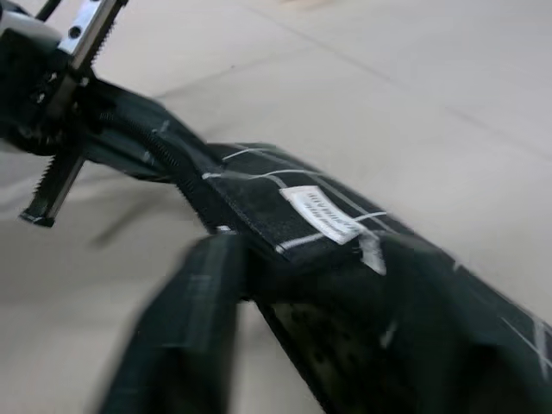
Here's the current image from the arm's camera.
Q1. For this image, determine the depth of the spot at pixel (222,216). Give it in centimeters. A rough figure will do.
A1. 11 centimetres

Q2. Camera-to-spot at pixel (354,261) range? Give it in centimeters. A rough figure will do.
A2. 9 centimetres

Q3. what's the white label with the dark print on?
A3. the white label is on the black fabric with white lines.

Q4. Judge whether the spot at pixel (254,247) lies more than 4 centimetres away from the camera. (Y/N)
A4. Y

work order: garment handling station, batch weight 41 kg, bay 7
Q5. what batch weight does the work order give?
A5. the work order gives a batch weight of 41 kg.

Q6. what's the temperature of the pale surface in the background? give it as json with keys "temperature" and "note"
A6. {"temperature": null, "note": "can't tell from a photo"}

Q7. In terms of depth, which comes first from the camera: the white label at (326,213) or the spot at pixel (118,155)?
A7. the white label at (326,213)

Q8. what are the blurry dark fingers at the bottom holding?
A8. black fabric with white lines

